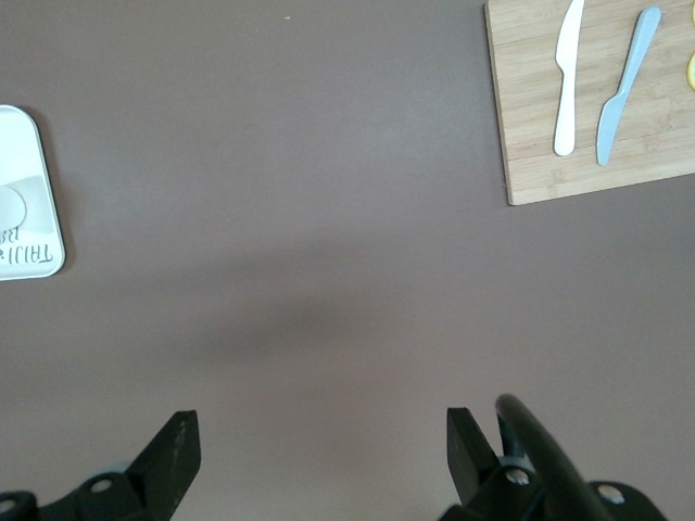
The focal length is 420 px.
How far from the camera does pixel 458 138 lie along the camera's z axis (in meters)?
0.512

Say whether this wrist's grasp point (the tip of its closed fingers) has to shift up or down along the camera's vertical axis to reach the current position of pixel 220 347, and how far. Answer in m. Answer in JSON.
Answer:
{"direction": "down", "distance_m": 0.058}

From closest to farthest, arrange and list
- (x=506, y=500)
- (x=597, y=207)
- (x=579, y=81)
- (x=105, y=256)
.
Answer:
(x=506, y=500)
(x=579, y=81)
(x=597, y=207)
(x=105, y=256)

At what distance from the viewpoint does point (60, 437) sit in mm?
610

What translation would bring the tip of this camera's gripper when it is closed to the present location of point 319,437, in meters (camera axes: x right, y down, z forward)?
(-0.032, 0.189, 0.430)

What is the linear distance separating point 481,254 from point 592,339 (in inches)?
7.45

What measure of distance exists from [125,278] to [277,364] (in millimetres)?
235

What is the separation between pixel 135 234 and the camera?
551 millimetres

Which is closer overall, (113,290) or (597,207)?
(597,207)

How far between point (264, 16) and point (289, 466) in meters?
0.597

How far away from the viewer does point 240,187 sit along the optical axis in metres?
0.534

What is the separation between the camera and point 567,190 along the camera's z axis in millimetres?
511

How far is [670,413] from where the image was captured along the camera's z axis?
0.566 metres

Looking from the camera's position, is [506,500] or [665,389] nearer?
[506,500]

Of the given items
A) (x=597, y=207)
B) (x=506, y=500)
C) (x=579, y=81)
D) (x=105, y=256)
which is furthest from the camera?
(x=105, y=256)

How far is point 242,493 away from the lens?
2.017 ft

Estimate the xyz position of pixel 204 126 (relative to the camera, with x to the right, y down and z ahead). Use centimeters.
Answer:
(-18.1, -16.9, 52.2)

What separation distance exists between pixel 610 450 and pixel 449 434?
1.915 feet

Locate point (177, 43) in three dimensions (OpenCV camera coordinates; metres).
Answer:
(-0.209, -0.265, 0.505)

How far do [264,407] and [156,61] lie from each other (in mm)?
472

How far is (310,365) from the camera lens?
574 mm

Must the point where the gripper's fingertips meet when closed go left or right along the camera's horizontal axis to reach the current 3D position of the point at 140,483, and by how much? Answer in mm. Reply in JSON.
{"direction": "left", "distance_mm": 46}

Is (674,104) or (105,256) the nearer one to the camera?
(674,104)

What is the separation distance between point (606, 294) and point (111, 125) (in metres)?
0.669

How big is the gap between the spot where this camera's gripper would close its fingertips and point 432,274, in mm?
400

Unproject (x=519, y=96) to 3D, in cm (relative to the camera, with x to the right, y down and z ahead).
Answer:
(20.0, -19.6, 49.2)

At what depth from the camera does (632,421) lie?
570 mm
